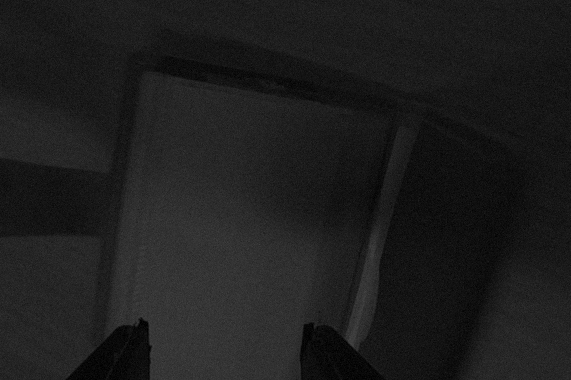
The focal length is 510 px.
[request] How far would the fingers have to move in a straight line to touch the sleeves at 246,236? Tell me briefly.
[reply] About 48mm straight-line.
